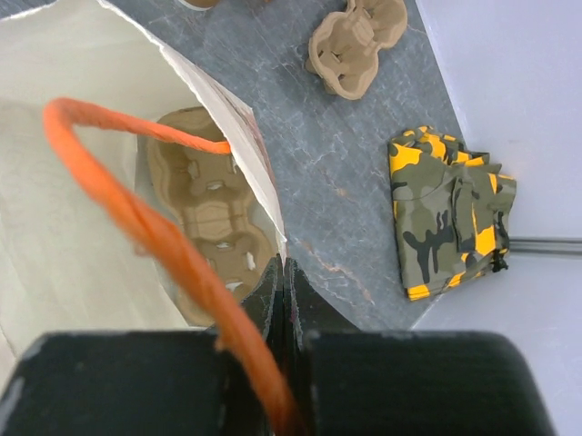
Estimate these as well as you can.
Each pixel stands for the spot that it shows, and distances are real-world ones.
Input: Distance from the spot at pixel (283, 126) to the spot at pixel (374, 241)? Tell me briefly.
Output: approx 22.9 cm
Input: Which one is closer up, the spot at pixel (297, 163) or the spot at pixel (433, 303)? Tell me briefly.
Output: Pretty sure it's the spot at pixel (297, 163).
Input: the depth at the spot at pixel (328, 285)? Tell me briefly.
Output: The camera is 51.3 cm from the spot at pixel (328, 285).
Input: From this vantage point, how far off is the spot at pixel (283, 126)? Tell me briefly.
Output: The camera is 47.8 cm from the spot at pixel (283, 126).
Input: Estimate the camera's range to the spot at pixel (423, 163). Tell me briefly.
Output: I'd say 57.6 cm.
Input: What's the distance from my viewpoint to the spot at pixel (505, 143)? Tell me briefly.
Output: The spot at pixel (505, 143) sits about 65.7 cm away.
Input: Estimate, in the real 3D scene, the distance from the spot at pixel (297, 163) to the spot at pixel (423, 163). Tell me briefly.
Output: Roughly 22.4 cm in a straight line.
